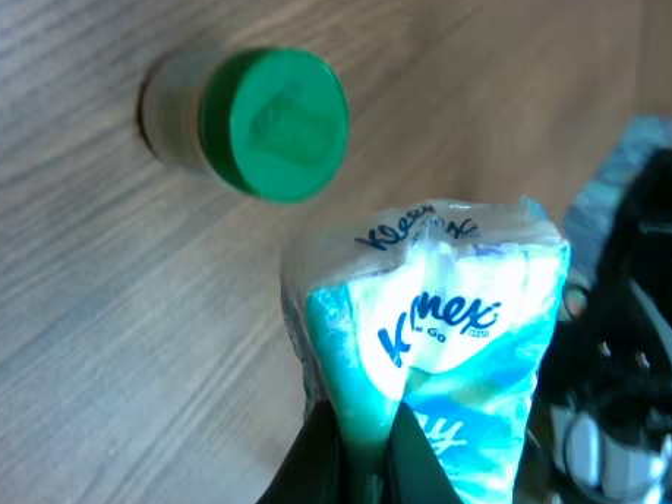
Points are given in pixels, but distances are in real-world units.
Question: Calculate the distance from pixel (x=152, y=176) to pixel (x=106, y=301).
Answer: Roughly 3 in.

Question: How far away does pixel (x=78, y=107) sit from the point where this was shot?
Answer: Roughly 9 in.

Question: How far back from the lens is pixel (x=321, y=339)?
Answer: Roughly 3 in.

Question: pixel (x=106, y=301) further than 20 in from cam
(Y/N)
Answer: N.

